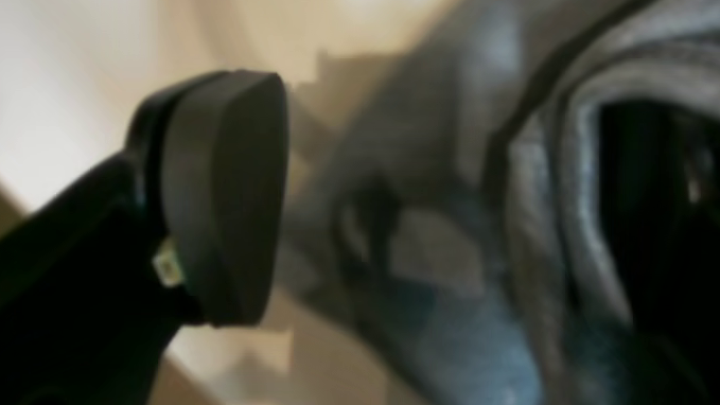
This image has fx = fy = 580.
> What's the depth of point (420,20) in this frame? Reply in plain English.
The distance from the camera to point (420,20) is 15.4 centimetres.
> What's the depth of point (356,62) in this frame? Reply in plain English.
The distance from the camera to point (356,62) is 16.5 centimetres.
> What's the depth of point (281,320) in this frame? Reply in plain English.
The distance from the camera to point (281,320) is 19.6 centimetres.
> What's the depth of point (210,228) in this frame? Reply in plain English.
The distance from the camera to point (210,228) is 8.4 centimetres.
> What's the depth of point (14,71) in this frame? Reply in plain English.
The distance from the camera to point (14,71) is 21.4 centimetres.
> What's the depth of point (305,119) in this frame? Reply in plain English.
The distance from the camera to point (305,119) is 17.5 centimetres.
